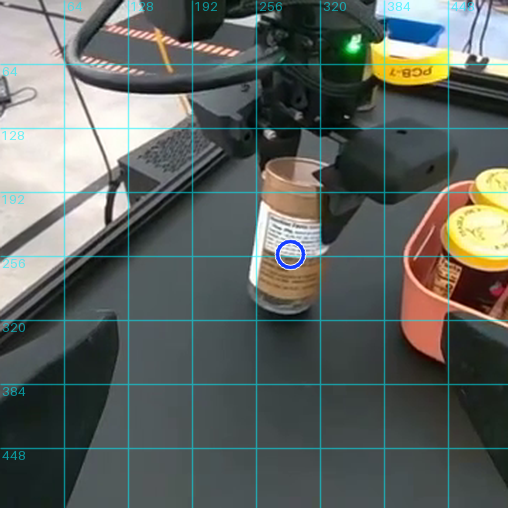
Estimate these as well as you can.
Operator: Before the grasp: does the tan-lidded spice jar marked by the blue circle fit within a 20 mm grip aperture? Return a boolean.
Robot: False
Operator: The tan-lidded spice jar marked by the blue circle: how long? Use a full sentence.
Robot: End to end, the tan-lidded spice jar marked by the blue circle spans about 125 mm.
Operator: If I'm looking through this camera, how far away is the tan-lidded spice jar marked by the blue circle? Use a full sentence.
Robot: The distance from the camera to the tan-lidded spice jar marked by the blue circle is 335 mm.
